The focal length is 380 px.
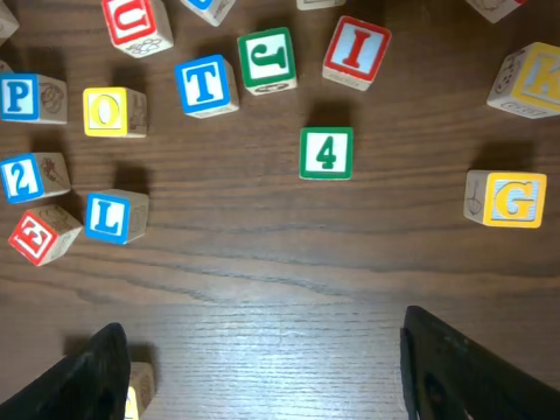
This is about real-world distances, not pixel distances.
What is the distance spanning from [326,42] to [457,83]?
8.5 cm

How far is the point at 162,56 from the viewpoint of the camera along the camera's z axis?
9.95 inches

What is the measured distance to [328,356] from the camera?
0.273m

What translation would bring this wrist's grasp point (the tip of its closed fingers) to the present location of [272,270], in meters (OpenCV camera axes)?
(0.001, 0.008, 0.173)

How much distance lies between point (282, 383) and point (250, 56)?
0.226 metres

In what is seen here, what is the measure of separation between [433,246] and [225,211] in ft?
0.461

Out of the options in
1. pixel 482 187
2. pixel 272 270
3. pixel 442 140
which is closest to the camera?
pixel 482 187

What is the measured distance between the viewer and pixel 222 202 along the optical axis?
0.865 ft

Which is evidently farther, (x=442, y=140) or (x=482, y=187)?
(x=442, y=140)

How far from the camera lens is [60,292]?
0.286m

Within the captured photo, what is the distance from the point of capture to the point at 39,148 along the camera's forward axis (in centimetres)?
27.1

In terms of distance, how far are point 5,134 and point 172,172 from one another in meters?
0.136

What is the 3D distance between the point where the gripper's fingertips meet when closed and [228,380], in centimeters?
21.3

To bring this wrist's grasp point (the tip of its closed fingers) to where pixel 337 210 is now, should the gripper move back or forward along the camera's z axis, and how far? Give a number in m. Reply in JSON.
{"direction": "forward", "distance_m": 0.162}

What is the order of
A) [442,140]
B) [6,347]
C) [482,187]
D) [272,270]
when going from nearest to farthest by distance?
1. [482,187]
2. [442,140]
3. [272,270]
4. [6,347]

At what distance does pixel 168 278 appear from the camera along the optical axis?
276mm

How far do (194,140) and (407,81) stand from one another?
14.4cm

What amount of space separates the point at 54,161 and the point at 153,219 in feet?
0.267

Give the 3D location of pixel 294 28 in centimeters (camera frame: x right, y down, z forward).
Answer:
(0.9, -11.6, 24.3)

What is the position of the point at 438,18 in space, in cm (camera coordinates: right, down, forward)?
(9.6, -11.7, 23.5)

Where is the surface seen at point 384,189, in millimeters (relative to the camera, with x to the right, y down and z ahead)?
(68, -13, 252)

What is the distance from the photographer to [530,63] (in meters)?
0.206

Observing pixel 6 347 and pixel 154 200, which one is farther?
pixel 6 347

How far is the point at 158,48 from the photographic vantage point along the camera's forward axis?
9.67 inches

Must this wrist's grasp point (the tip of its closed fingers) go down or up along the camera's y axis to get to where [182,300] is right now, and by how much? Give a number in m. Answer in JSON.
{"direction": "down", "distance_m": 0.033}

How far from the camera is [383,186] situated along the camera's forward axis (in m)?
0.252

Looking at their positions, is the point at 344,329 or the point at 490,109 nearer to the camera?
the point at 490,109
